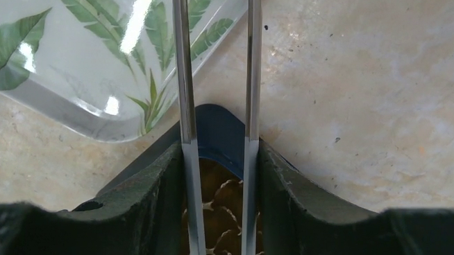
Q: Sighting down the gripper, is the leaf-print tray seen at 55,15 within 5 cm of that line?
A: No.
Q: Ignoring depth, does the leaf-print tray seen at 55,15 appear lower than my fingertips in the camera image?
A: No.
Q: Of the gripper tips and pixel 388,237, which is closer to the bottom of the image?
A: Pixel 388,237 is closer to the bottom edge than the gripper tips.
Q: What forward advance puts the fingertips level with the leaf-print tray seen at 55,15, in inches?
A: Roughly 3.7 in ahead of the tips.
